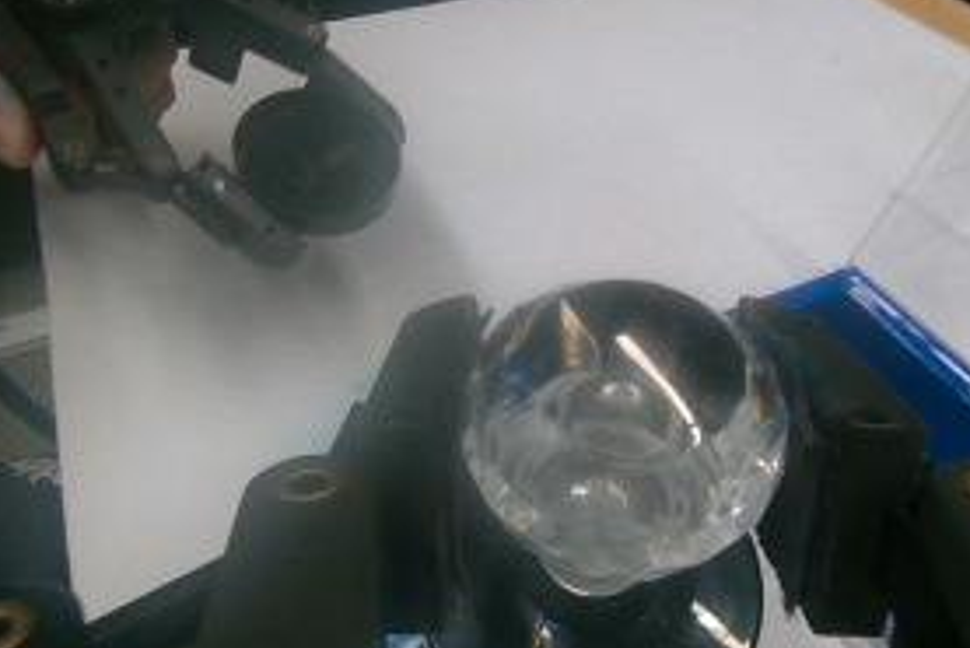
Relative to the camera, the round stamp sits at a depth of 7.9 centimeters.
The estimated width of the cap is 5.4 centimeters.
